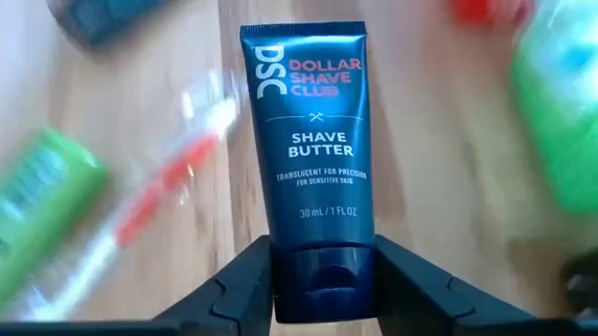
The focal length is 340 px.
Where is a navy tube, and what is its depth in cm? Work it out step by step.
Location: (305, 62)
Endpoints: (302, 24), (317, 322)
Size in pixels = √((317 − 302)² + (322 − 24)²) = 298 px
Actual size ≈ 8.2 cm
Distance from the camera = focal length × actual size / size in pixels = 340 × 8.2 / 298 = 9.4 cm
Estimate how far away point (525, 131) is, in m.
0.183
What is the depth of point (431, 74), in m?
0.194
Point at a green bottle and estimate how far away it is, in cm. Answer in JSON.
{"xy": [13, 229], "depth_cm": 14.4}
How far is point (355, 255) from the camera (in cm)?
8.7
